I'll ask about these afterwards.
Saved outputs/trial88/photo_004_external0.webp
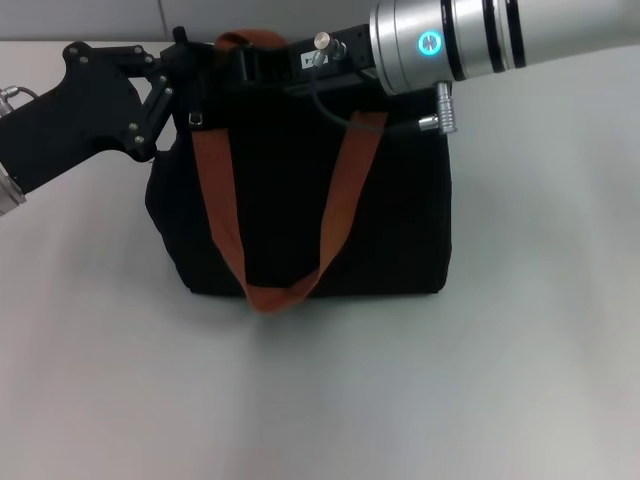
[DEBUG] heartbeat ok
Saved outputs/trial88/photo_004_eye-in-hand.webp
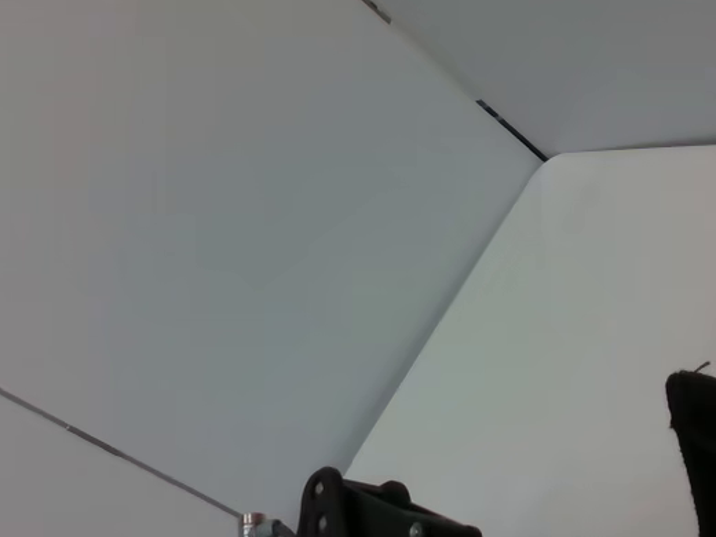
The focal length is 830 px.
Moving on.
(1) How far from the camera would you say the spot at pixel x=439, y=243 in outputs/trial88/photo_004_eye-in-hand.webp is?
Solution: 742 mm
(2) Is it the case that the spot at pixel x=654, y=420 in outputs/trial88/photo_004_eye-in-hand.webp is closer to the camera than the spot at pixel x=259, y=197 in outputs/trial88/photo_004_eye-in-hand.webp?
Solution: yes
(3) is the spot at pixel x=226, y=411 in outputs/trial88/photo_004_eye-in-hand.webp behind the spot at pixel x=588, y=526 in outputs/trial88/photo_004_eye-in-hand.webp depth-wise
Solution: yes
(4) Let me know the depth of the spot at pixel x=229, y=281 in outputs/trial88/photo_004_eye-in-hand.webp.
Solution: 663 mm
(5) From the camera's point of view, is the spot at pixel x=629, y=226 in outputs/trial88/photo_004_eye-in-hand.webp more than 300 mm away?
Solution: yes
